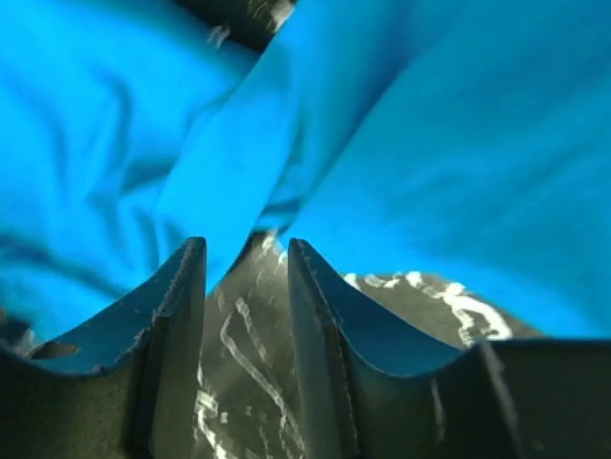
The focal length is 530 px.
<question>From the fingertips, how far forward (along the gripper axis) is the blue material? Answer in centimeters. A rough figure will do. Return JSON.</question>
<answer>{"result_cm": 4}</answer>
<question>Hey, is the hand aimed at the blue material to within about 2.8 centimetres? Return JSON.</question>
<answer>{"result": false}</answer>
